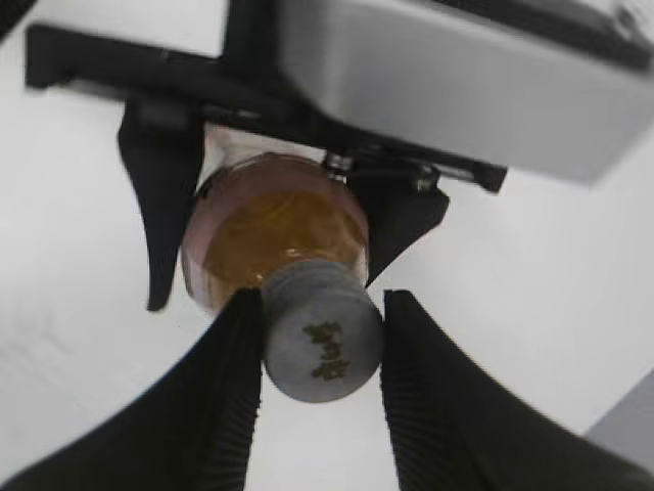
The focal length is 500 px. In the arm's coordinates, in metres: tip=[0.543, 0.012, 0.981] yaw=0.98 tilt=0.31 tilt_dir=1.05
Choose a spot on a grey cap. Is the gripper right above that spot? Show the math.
Grey cap: at (324, 346)
Where the gripper would land: (324, 332)
Error right in the image ~ -0.004 m
Error up in the image ~ 0.004 m
Image right, in the arm's axes = (cos(yaw), sin(yaw)) = (cos(0.98), sin(0.98)) = (0.557, 0.830)
Image up, in the arm's axes = (-sin(yaw), cos(yaw)) = (-0.830, 0.557)
Move = error right * image right + error up * image up = -0.004 * (0.557, 0.830) + 0.004 * (-0.830, 0.557) = (-0.006, -0.001) m
New position = tip + move = (0.543, 0.012) + (-0.006, -0.001) = (0.537, 0.011) m
Distance to move = sqrt((-0.006)**2 + (-0.001)**2) = 0.006 m
Lined up (within 0.02 m)? 0.006 < 0.02, so yes
